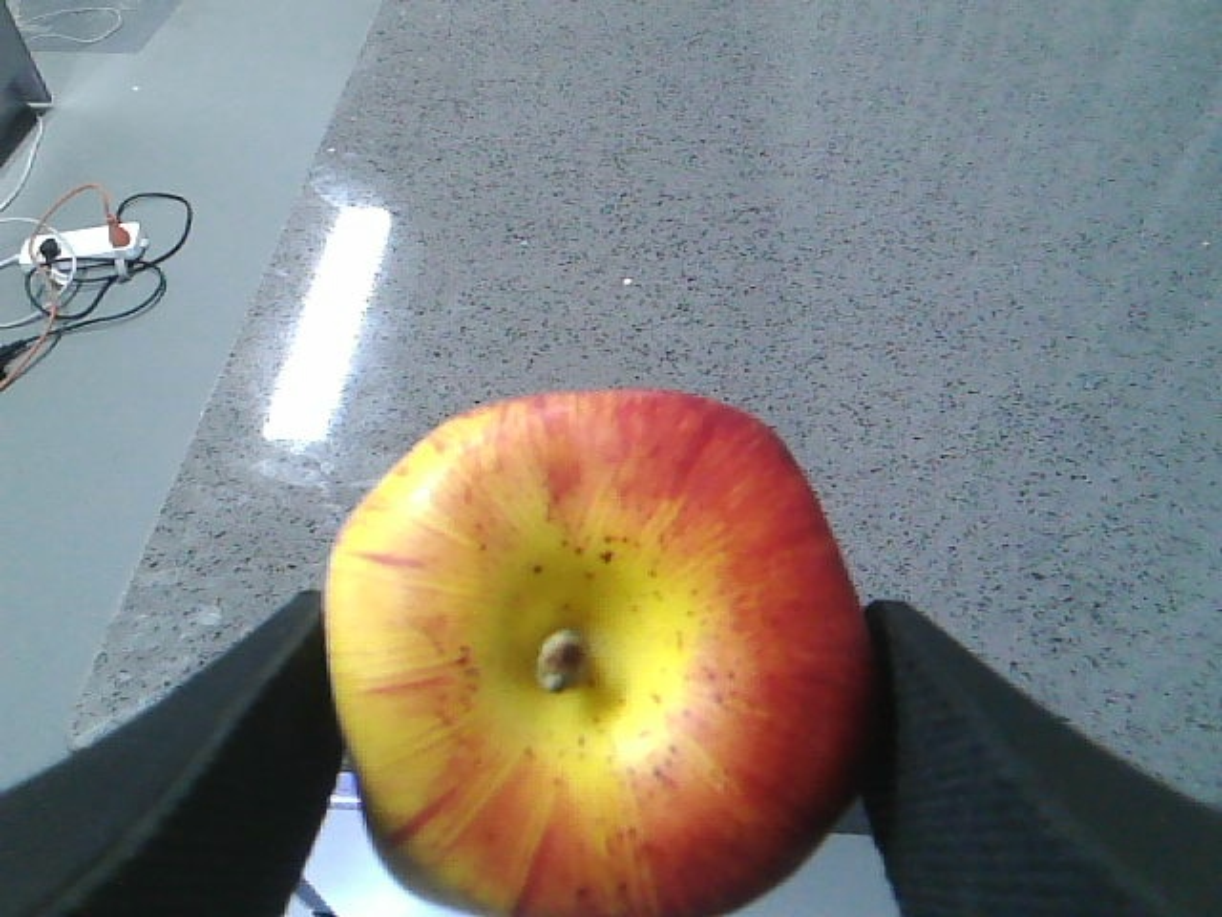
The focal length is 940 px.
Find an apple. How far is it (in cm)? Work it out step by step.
Position in the image: (600, 663)
Endpoints: (329, 653), (869, 653)
Size in pixels = 869 - 329 = 540 px
Actual size ~ 6.0 cm
Depth = focal length * actual size / size in pixels = 940 * 6.0 / 540 = 10.4 cm
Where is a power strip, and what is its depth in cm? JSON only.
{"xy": [86, 243], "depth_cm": 182.7}
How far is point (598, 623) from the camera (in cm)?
10.4
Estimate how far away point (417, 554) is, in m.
0.104
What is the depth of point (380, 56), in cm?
62.4
